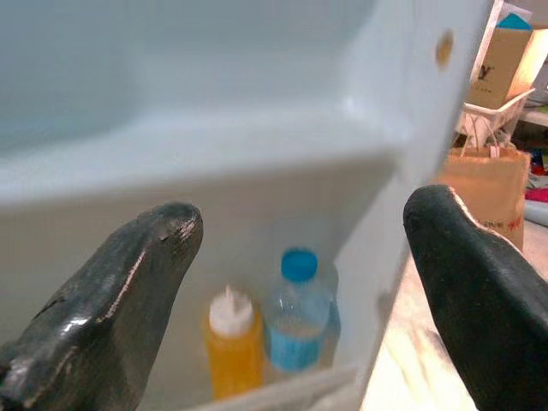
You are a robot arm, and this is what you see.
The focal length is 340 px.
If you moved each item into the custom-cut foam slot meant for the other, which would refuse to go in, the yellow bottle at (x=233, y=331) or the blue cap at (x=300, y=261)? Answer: The yellow bottle
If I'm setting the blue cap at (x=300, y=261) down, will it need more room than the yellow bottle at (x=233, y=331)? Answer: No
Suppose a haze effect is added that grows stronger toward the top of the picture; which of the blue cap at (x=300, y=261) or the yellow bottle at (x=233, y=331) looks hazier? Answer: The blue cap
